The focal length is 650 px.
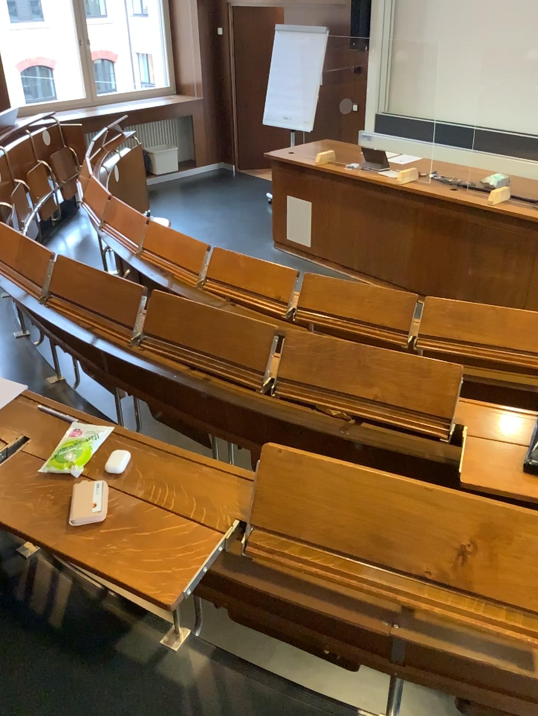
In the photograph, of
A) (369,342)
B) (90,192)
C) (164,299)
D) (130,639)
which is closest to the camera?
(130,639)

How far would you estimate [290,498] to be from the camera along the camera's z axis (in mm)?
1211

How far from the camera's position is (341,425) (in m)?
2.11

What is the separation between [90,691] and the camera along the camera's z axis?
71.0 inches

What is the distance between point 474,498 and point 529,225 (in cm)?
391

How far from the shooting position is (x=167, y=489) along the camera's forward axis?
137 cm

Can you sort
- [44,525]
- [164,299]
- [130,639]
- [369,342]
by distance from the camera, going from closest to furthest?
[44,525], [130,639], [164,299], [369,342]

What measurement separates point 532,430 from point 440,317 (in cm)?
89

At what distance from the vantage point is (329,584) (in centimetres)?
122

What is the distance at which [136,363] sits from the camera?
99.7 inches

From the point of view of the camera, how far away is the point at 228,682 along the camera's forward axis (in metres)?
1.81

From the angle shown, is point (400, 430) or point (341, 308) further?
point (341, 308)

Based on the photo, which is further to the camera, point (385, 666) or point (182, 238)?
point (182, 238)

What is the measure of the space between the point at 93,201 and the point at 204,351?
7.84 feet

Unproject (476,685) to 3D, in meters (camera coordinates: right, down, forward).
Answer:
(0.46, 0.72, 1.45)

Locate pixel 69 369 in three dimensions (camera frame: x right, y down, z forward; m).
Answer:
(-1.08, 0.06, 3.55)

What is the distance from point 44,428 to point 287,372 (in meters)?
0.78

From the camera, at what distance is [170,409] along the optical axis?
2.82 meters

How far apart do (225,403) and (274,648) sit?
848 mm

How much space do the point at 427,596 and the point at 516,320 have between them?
66.0 inches

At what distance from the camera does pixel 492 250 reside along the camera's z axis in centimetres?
479

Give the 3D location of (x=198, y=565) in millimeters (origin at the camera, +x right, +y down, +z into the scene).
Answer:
(-130, 382, 1206)

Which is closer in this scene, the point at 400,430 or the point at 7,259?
the point at 400,430
